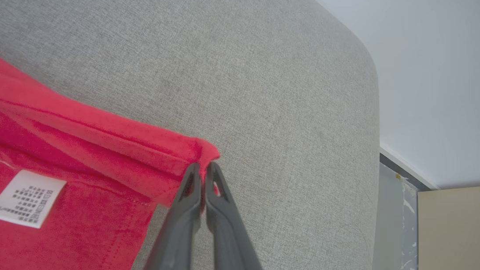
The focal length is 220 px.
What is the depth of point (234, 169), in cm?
18.7
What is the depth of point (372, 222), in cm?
26.5
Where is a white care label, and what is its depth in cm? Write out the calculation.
Location: (25, 198)
Edge pixels: (6, 187), (49, 211)
Size in pixels = sqrt((49 - 6)**2 + (211 - 187)**2) = 49 px
Real size ~ 2.7 cm
Depth = focal length * real size / size in pixels = 220 * 2.7 / 49 = 12.1 cm
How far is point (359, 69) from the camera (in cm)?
32.6
